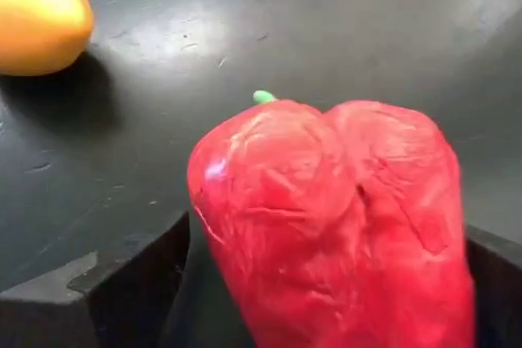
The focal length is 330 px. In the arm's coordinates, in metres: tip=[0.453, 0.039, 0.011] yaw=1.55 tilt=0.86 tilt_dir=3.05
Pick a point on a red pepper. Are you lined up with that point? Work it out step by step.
Red pepper: at (339, 225)
Where the gripper would land if lowered straight down: (305, 224)
Error right in the picture: about 0.001 m
Error up in the picture: about -0.012 m
Picture right, in the arm's axes = (cos(yaw), sin(yaw)) = (cos(1.55), sin(1.55)) = (0.021, 1.000)
Picture up, in the arm's axes = (-sin(yaw), cos(yaw)) = (-1.000, 0.021)
Move = error right * picture right + error up * picture up = 0.001 * (0.021, 1.000) + (-0.012) * (-1.000, 0.021) = (0.012, 0.001) m
Goal = tip + move = (0.453, 0.039) + (0.012, 0.001) = (0.465, 0.040) m
Length of the move = sqrt(0.012^2 + 0.001^2) = 0.012 m
Lined up (within 0.02 m)? 0.012 < 0.02, so yes
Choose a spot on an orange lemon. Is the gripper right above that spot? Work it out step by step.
Orange lemon: at (9, 24)
Where the gripper would land if lowered straight down: (305, 224)
Error right in the picture: about -0.105 m
Error up in the picture: about 0.062 m
Picture right, in the arm's axes = (cos(yaw), sin(yaw)) = (cos(1.55), sin(1.55)) = (0.021, 1.000)
Picture up, in the arm's axes = (-sin(yaw), cos(yaw)) = (-1.000, 0.021)
Move = error right * picture right + error up * picture up = -0.105 * (0.021, 1.000) + 0.062 * (-1.000, 0.021) = (-0.064, -0.104) m
Goal = tip + move = (0.453, 0.039) + (-0.064, -0.104) = (0.389, -0.065) m
Length of the move = sqrt((-0.064)^2 + (-0.104)^2) = 0.122 m
Lined up (within 0.02 m)? 0.122 >= 0.02, so no
